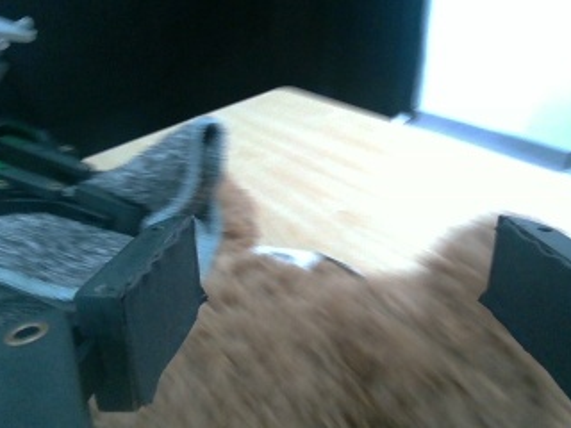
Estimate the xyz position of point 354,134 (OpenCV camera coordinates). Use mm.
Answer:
(94, -108, 522)

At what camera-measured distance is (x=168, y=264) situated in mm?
80

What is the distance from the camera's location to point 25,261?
17.2 centimetres

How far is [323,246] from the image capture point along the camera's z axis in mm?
343

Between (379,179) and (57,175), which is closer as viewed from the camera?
(57,175)

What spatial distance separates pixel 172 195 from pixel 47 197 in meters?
0.07

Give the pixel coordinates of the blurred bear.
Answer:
[352,341]

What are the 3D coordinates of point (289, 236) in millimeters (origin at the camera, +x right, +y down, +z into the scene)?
(5, 21, 359)

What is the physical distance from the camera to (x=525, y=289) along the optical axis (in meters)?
0.08

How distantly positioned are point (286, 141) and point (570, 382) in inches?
18.44

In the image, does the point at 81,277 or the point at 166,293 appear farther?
the point at 81,277

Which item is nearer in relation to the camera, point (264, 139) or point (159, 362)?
point (159, 362)

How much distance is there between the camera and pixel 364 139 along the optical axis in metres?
0.51

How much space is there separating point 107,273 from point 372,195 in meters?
0.35

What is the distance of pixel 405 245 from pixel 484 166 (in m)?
0.17

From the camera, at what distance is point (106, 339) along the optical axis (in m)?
0.06

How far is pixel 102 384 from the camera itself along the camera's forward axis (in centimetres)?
6.7

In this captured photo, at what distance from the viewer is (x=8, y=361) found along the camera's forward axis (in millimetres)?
55
